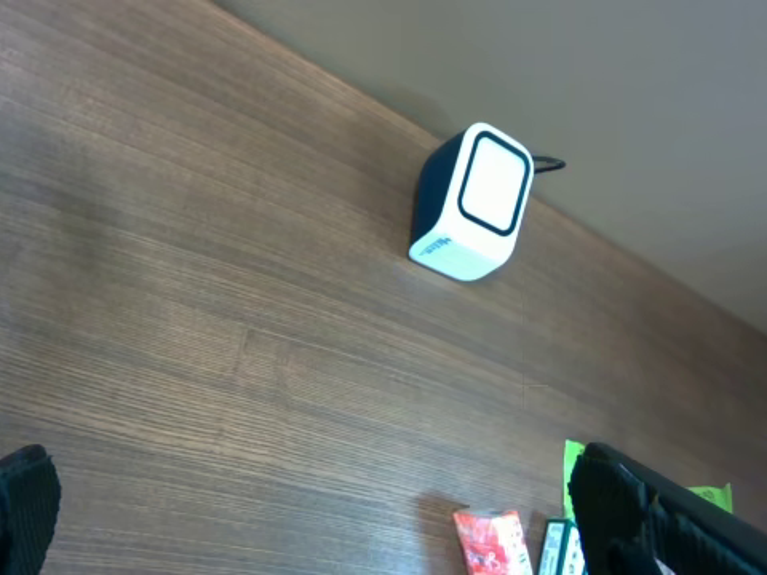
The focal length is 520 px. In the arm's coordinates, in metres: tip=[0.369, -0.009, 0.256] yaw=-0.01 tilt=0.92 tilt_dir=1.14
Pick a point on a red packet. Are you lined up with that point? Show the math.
Red packet: pixel (492, 540)
Going straight down, the gripper lands at: (103, 474)
Error right in the image ≈ 0.285 m
Error up in the image ≈ -0.044 m
Image right, in the arm's axes = (cos(yaw), sin(yaw)) = (cos(-0.01), sin(-0.01)) = (1.000, -0.010)
Image up, in the arm's axes = (-sin(yaw), cos(yaw)) = (0.010, 1.000)
Move = error right × image right + error up × image up = 0.285 × (1.000, -0.010) + (-0.044) × (0.010, 1.000) = (0.285, -0.047) m
Goal = tip + move = (0.369, -0.009) + (0.285, -0.047) = (0.654, -0.056) m
Distance to move = √(0.285² + (-0.047)²) = 0.289 m
Lined up (within 0.02 m)? 0.289 ≥ 0.02, so no
